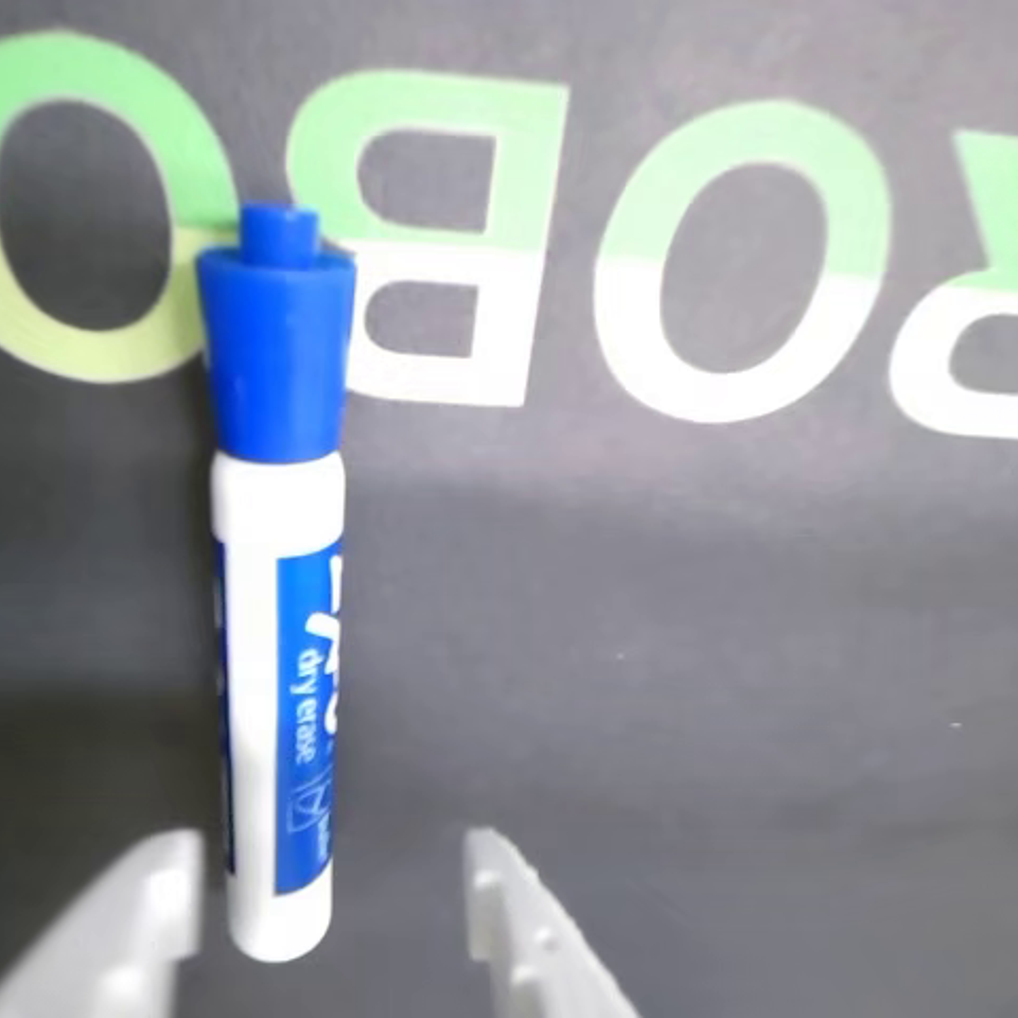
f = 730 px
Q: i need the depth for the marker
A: 0.08 m.
